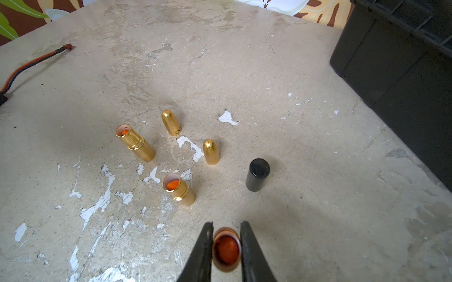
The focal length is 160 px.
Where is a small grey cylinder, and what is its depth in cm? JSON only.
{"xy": [259, 167], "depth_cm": 15.4}
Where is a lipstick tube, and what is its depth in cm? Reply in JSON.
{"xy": [132, 139], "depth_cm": 17.5}
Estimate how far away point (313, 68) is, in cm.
28.9
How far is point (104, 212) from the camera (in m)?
0.185
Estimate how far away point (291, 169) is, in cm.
20.0
